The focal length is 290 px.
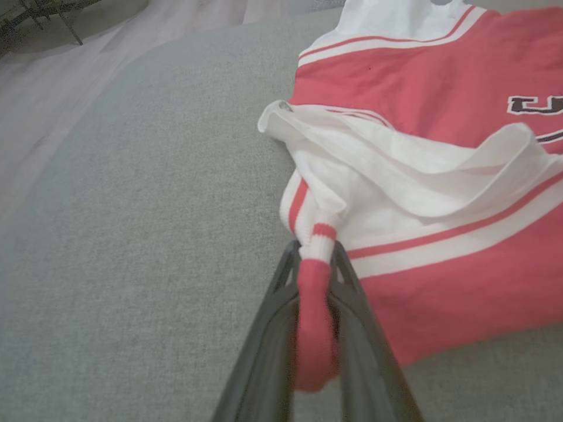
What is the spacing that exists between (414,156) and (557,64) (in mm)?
145

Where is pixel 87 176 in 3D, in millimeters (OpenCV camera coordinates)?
(-149, -26, 236)

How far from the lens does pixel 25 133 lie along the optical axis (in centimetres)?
111.3

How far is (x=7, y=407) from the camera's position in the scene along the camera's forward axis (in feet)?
0.48

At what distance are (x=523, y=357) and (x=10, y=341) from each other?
26.3 cm

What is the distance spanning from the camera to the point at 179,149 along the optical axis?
0.735ft

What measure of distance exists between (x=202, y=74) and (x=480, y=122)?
25.1 cm

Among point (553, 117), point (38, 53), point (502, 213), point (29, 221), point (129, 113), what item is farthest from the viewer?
point (38, 53)

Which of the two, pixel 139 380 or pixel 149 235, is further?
pixel 149 235

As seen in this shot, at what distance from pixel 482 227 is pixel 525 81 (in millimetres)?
123

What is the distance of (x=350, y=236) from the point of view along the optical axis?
128 millimetres

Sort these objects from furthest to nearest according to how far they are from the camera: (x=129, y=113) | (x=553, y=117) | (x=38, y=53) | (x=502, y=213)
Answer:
(x=38, y=53) → (x=129, y=113) → (x=553, y=117) → (x=502, y=213)

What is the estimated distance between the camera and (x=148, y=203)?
0.647 feet

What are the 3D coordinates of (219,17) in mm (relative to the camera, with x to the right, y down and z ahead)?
(-311, -988, 1524)

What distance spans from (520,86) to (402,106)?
0.08 meters

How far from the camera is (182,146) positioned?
8.89 inches

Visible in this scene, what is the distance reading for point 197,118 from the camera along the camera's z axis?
244 mm

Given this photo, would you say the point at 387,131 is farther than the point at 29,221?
No

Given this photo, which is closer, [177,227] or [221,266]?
[221,266]

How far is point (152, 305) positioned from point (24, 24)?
2.98m

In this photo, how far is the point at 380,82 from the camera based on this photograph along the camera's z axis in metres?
0.20

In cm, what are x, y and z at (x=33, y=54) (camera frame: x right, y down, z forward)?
(-134.7, -85.2, 167.3)

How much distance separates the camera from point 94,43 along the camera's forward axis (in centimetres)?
160.0
